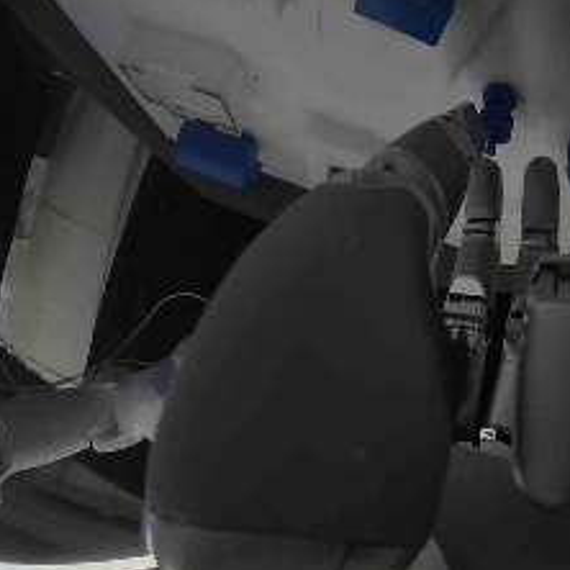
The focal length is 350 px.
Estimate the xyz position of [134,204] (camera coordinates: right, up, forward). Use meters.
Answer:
(-0.898, 0.349, 2.021)

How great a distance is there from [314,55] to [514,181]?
11.9 centimetres

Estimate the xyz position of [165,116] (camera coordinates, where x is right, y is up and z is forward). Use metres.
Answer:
(-0.117, 0.119, 0.313)

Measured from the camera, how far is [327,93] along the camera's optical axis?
0.542 feet

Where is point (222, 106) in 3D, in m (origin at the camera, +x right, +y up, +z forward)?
(-0.036, 0.072, 0.176)

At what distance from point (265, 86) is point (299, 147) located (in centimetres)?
7.2

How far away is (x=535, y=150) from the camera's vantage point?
12.2cm

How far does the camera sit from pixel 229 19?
140 millimetres

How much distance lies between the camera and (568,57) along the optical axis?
7.1 centimetres

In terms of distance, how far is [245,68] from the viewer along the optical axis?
0.176 m

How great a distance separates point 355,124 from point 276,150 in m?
0.110

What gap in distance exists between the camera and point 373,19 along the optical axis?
71mm

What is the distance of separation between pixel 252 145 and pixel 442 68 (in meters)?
0.193

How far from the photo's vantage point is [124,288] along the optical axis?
193.5 centimetres

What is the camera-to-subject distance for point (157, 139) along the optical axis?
459mm

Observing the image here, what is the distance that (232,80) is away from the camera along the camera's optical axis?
170 mm

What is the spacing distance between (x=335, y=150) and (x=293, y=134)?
0.054 metres
